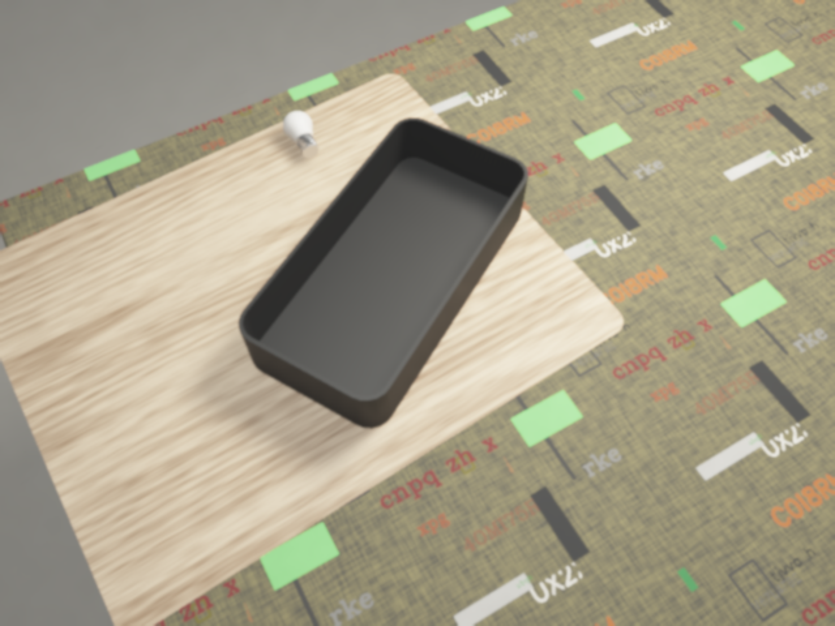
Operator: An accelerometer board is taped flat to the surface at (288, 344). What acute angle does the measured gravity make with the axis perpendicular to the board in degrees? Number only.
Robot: 0
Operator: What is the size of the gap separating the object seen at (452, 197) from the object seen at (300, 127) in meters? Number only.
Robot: 0.065
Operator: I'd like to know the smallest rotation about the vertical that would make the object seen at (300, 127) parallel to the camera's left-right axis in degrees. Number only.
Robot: 65
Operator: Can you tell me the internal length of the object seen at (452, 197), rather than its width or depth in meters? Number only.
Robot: 0.250
